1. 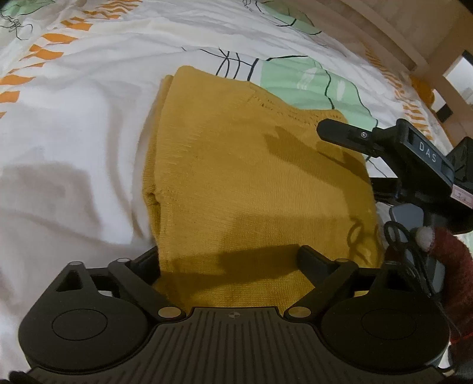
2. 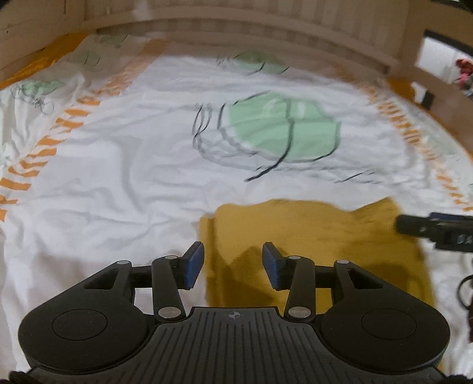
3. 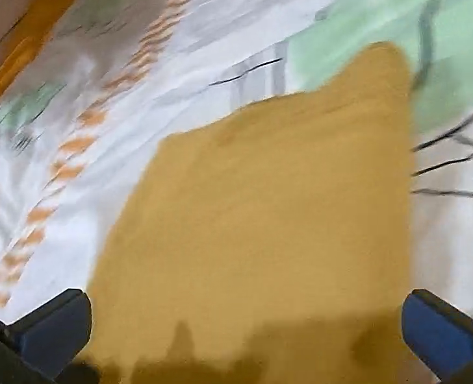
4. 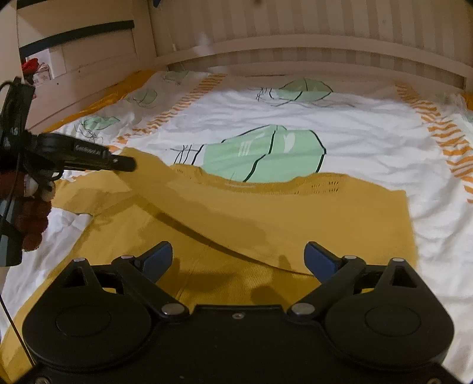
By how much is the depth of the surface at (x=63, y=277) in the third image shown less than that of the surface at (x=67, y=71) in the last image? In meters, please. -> 0.292
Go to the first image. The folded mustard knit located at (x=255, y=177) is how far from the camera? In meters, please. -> 0.149
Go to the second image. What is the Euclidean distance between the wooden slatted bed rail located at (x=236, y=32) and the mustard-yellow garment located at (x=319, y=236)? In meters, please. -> 1.052
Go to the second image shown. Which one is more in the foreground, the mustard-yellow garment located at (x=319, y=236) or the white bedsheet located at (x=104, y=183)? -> mustard-yellow garment
